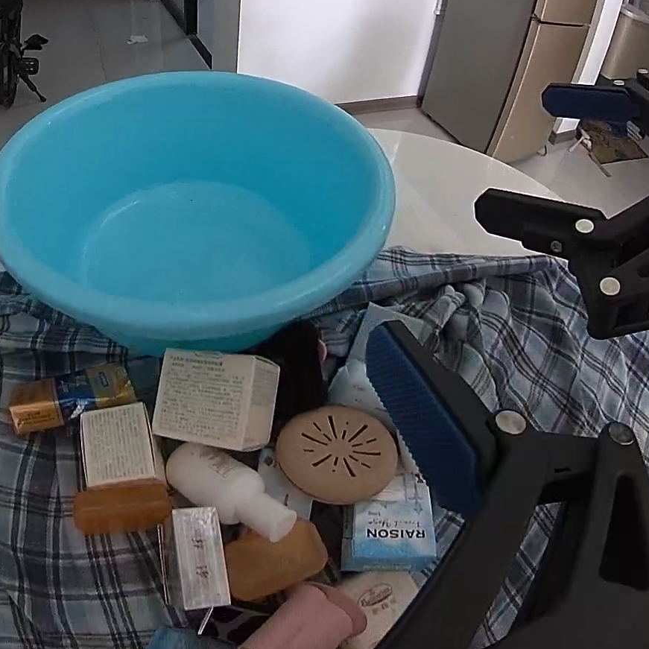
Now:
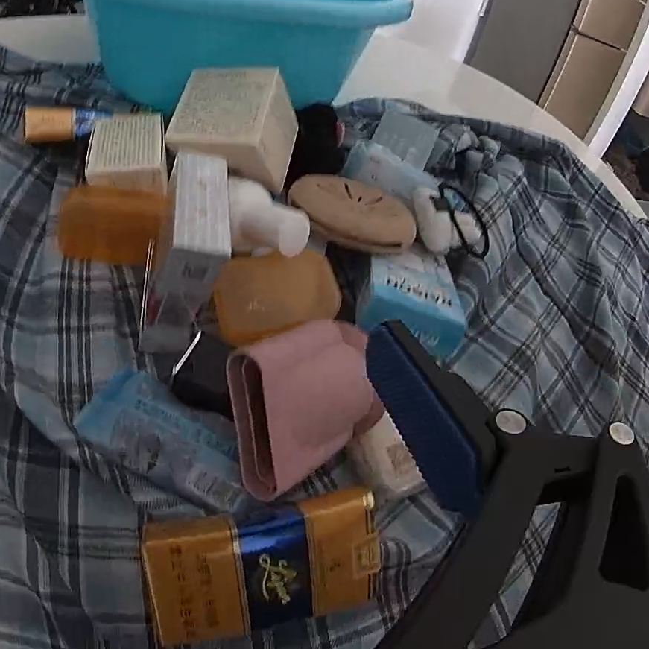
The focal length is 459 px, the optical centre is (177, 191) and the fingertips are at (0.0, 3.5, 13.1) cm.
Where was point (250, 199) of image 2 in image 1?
[241, 494]
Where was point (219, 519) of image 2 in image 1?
out of view
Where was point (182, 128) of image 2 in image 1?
[167, 424]
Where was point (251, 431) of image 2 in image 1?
out of view
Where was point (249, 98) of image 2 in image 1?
[228, 395]
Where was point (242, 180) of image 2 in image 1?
[231, 465]
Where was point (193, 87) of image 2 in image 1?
[169, 373]
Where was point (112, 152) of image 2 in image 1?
[106, 461]
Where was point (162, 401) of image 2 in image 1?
out of view
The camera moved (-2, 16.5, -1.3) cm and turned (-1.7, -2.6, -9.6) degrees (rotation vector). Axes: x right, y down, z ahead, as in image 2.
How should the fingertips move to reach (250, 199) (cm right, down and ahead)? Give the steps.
Match in image 1: (241, 494)
Lens distortion: too large to triangulate
Estimated depth: about 23.3 cm
Right of the camera = (x - centre x) * depth / focal length = (250 - 177) * 23.3 / 459 = 3.7 cm
Down from the camera = (y - centre y) * depth / focal length = (199 - 191) * 23.3 / 459 = 0.4 cm
Offset = (right, down, depth) - fingertips = (3.7, 0.4, 23.3) - (0.0, 3.5, 13.1) = (3.7, -3.1, 10.2) cm
Would the fingertips close on that exact spot? no
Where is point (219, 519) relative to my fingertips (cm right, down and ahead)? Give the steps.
Match in image 1: out of view, so can't triangulate
Estimated depth: about 13.6 cm
Right of the camera: about 1.5 cm
Down from the camera: about 12.0 cm
Offset = (right, down, depth) - fingertips = (1.5, 12.0, 13.6) - (0.0, 3.5, 13.1) = (1.5, 8.5, 0.5) cm
Would the fingertips close on that exact spot? no
